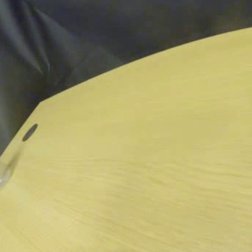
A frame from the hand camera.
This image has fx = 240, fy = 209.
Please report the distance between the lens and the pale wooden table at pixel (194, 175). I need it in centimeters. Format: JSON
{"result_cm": 15.7}

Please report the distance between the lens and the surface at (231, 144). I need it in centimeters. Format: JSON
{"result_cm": 15.8}

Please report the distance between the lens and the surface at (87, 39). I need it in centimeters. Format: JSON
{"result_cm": 93.8}

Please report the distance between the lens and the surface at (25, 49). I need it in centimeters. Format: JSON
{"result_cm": 82.8}

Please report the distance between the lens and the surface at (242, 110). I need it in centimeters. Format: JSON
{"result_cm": 17.5}

